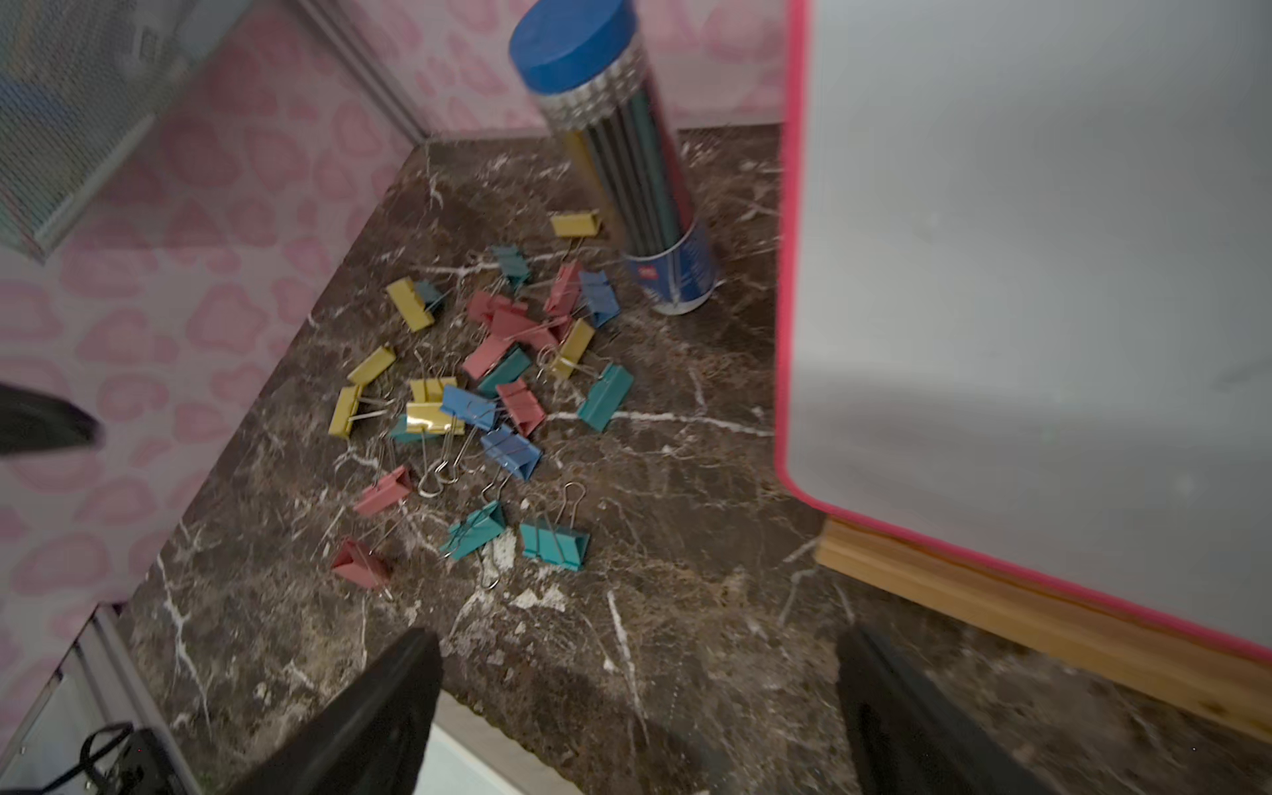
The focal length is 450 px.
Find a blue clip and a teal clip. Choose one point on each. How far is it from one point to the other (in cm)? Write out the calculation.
Blue clip: at (514, 454), depth ≈ 36.8 cm
Teal clip: at (514, 366), depth ≈ 41.5 cm
Difference in the image plane ≈ 7.2 cm
Depth difference = 41.5 - 36.8 = 4.7 cm
Straight-line distance = √(difference in the image plane² + depth difference²) = √(7.2² + 4.7²) = 8.6 cm
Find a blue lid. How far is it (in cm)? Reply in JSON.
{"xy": [572, 37], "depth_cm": 21.0}
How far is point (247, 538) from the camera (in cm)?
48.7
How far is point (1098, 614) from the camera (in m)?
0.178
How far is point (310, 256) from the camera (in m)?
0.649
